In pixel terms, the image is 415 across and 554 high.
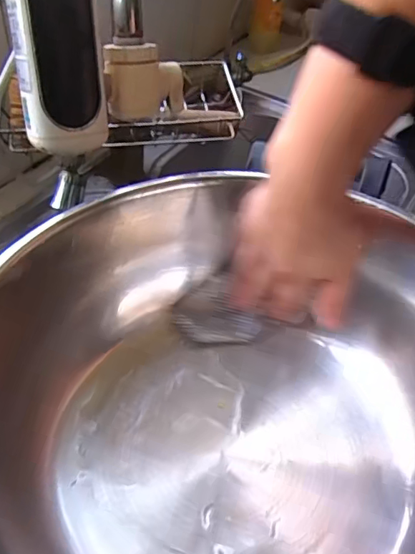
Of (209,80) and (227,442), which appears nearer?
(227,442)

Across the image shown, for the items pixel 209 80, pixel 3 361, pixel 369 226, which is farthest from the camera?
pixel 209 80

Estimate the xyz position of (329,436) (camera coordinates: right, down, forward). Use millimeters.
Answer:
(87, 115, 374)

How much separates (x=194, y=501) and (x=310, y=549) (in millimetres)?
78

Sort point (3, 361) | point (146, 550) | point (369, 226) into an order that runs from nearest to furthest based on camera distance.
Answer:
point (146, 550) < point (3, 361) < point (369, 226)

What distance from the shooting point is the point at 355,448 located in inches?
14.43

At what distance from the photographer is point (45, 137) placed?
1.277 ft

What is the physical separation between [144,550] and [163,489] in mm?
43

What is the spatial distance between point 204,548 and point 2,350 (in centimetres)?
18.8

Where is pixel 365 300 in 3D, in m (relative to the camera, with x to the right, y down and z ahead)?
(0.102, 0.016, 0.341)

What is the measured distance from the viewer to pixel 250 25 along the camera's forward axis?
1.065 metres

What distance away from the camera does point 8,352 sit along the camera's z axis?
0.351 metres

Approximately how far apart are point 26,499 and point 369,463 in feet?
0.753

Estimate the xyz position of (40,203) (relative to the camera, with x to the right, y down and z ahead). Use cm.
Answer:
(-21.7, -9.5, 64.4)

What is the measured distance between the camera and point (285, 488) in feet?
1.145

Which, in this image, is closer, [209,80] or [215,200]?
[215,200]

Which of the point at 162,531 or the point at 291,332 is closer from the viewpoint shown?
the point at 162,531

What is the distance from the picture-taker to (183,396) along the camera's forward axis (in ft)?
1.324

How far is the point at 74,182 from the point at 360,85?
25.7cm

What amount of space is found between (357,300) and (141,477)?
190 mm

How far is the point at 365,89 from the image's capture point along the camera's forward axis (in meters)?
0.256

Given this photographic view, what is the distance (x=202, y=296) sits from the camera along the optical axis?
44.8cm

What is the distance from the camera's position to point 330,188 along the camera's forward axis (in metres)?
0.290
